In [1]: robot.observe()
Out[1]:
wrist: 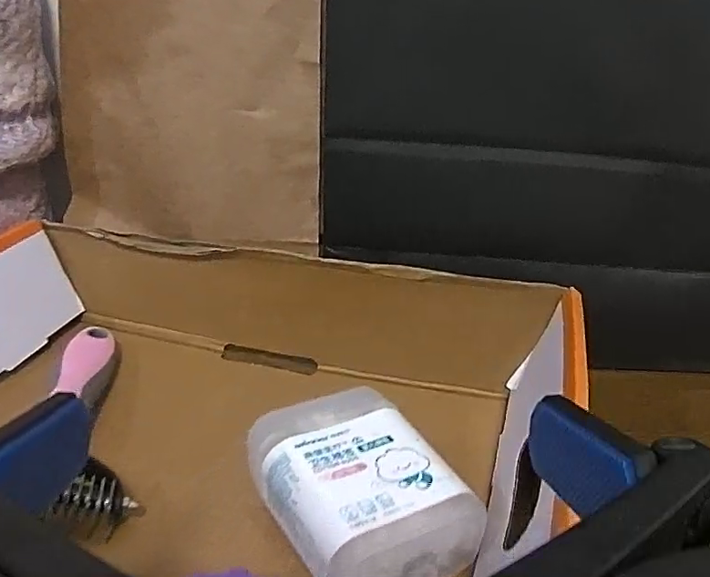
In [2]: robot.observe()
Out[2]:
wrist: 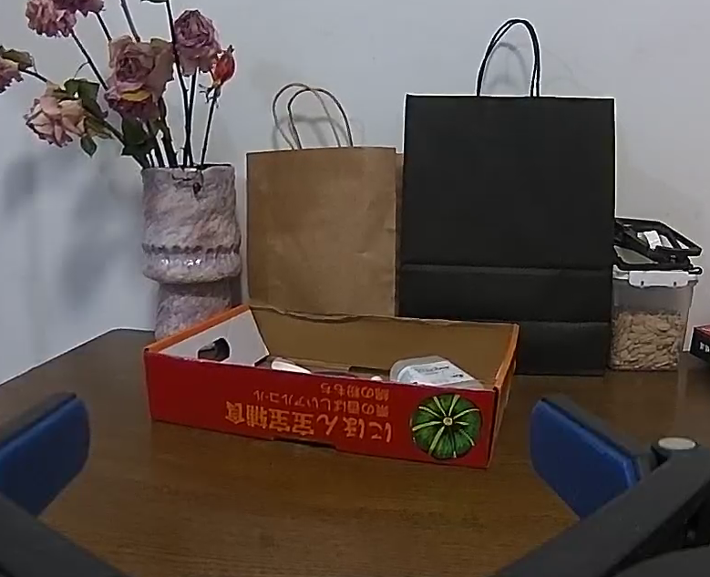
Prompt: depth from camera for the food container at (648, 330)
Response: The camera is 0.754m from the food container at (648, 330).

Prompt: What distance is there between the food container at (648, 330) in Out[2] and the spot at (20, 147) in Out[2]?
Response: Approximately 0.946m.

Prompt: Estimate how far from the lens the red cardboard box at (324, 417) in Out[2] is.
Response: Estimated at 0.561m.

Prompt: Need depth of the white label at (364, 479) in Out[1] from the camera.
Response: Around 0.236m.

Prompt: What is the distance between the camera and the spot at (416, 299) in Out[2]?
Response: Roughly 0.787m from the viewpoint.

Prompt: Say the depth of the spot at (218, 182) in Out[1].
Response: Estimated at 0.411m.

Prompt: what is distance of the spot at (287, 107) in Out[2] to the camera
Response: Roughly 0.883m from the viewpoint.

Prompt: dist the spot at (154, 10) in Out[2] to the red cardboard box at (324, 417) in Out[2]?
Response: 0.653m or so.

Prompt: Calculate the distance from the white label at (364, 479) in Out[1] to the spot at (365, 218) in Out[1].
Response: Estimated: 0.174m.

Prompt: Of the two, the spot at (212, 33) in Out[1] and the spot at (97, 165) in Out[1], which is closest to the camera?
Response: It looks like the spot at (212, 33) in Out[1] is nearer.

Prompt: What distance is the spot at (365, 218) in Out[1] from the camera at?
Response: That's 0.374m.

